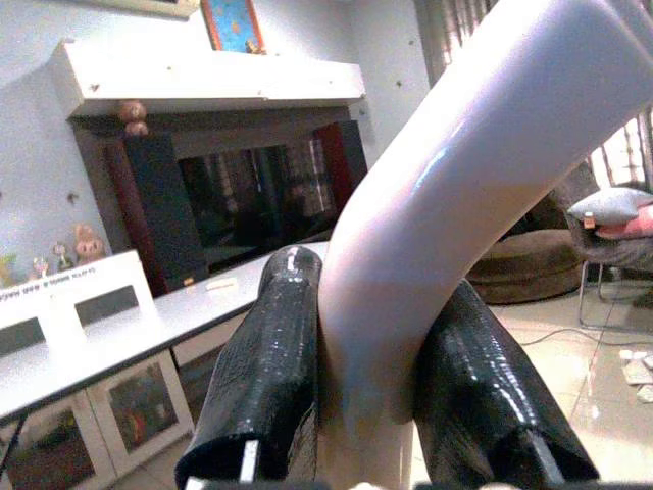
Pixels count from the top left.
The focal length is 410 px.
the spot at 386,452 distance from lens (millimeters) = 77
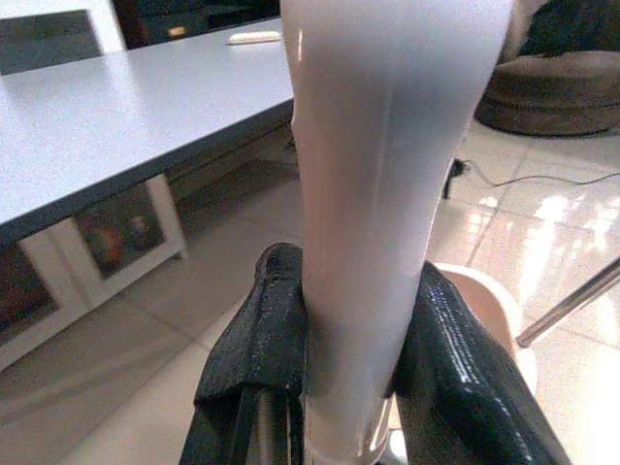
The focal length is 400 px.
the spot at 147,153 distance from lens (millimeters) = 402
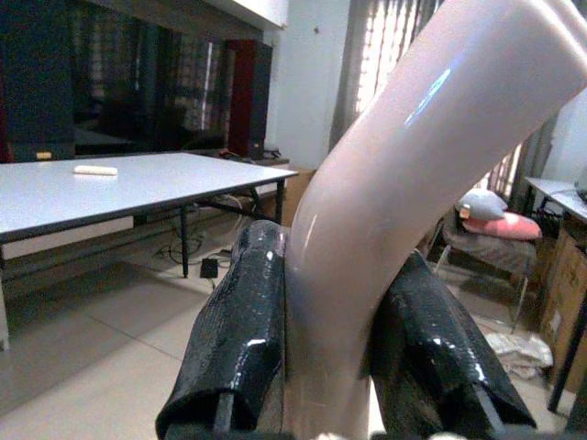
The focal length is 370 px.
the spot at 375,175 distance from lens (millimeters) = 61
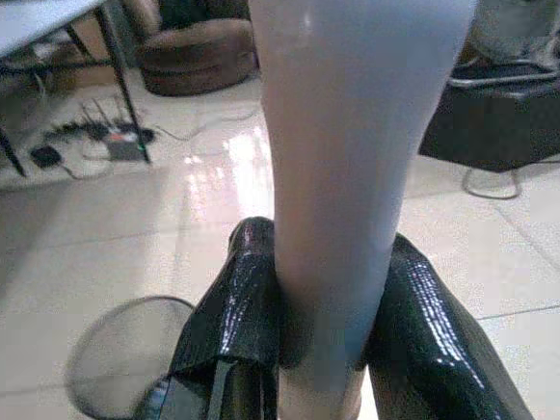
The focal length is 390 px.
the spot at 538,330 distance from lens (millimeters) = 894
